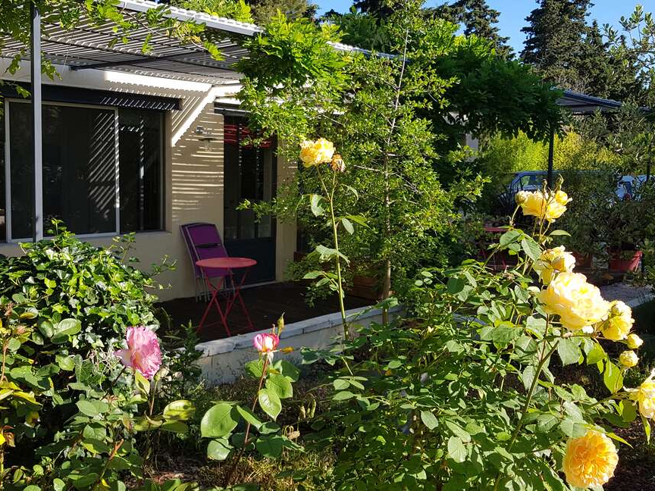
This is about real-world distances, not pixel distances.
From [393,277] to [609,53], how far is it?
2768mm

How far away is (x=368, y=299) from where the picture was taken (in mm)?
8202

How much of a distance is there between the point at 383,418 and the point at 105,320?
1.55m

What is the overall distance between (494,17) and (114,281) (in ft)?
124

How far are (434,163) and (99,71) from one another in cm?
367

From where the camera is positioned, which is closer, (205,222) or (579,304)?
(579,304)

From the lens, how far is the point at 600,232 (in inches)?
198

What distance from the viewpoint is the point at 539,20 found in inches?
1509

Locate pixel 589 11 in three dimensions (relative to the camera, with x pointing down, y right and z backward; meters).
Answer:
(-13.64, 15.28, -38.58)

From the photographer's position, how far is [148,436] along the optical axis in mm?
3443

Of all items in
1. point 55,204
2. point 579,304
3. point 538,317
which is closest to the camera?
point 579,304

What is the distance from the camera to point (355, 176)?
567 centimetres

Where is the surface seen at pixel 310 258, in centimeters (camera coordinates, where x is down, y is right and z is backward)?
(5, -7, -282)

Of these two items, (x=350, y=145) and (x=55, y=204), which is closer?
(x=350, y=145)

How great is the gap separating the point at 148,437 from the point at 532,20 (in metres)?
40.6

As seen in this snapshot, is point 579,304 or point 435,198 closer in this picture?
point 579,304

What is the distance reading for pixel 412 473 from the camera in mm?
2081

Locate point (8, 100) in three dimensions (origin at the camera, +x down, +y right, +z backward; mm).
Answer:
(-1407, -3088, -6534)

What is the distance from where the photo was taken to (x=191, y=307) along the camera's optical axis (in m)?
7.57

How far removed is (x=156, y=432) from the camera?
3.74 metres

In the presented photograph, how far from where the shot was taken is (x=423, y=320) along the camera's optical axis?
2999mm

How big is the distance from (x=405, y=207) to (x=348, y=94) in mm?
1600

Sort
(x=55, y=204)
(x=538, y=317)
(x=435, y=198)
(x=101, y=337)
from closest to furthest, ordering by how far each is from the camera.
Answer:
(x=538, y=317)
(x=101, y=337)
(x=435, y=198)
(x=55, y=204)
